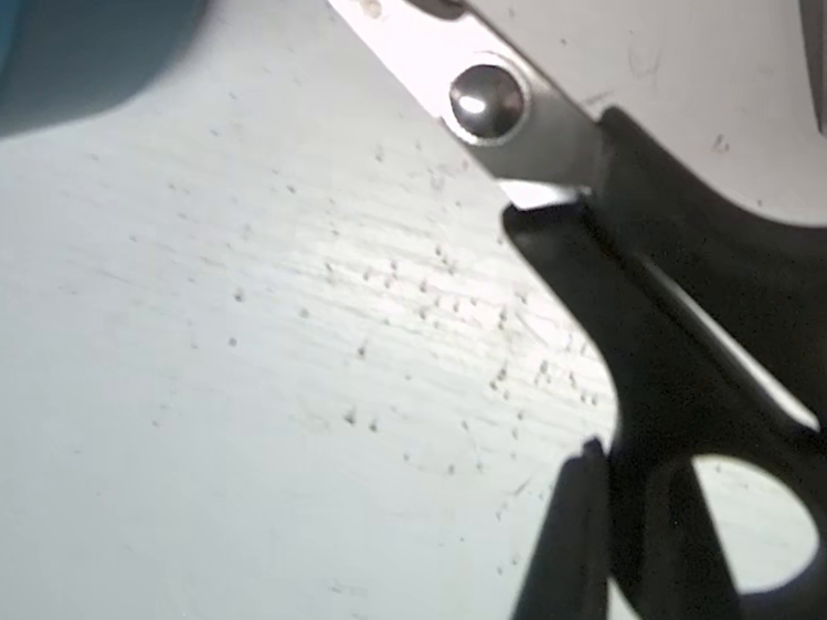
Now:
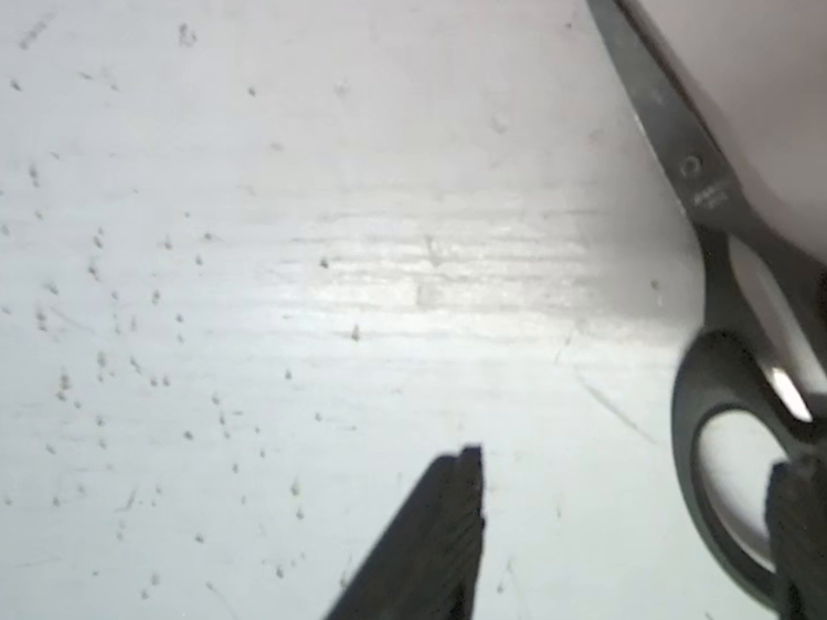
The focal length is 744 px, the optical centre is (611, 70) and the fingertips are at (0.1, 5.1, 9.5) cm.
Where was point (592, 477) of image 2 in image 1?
out of view
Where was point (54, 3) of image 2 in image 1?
[617, 85]
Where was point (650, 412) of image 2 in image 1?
out of view
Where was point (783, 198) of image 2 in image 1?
out of view
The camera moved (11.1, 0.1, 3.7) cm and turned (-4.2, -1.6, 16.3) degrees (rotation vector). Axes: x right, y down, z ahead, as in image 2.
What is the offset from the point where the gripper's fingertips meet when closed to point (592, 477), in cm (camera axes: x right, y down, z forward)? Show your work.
In image 1: out of view, so can't triangulate
Estimated depth ≈ 14.0 cm
Right of the camera ≈ -0.4 cm
Down from the camera ≈ 7.2 cm
From the fingertips = (right, down, depth) − fingertips = (-0.4, 7.2, 14.0) − (0.1, 5.1, 9.5) = (-0.5, 2.1, 4.5) cm
If I closed now, would that point be between the fingertips? no
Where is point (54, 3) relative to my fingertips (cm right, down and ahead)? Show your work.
In image 1: (617, 85)
Lens distortion: small
Corrected for the turn = (617, 85) rotated by (4.2, 1.6, -16.3) degrees = (634, 26)
Shift in x = 634 − 54 = 580 px
Pixels from centre = 634 − 611 = 23 px
Depth = (focal length × move right − pixels from centre × move ahead) / shift = (744 × 11.1 − 23 × 3.7) / 580 = (8258.4 − 85.1) / 580 = 8173.3 / 580 = 14.1 cm
Right of the camera = (x − centre x) × depth / focal length = (54 − 611) × 14.1 / 744 = -10.6 cm
Down from the camera = (y − centre y) × depth / focal length = (3 − 70) × 14.1 / 744 = -1.3 cm
From the fingertips = (right, down, depth) − fingertips = (-10.6, -1.3, 14.1) − (0.1, 5.1, 9.5) = (-10.7, -6.4, 4.6) cm
If I closed now, would that point be between the fingertips? no
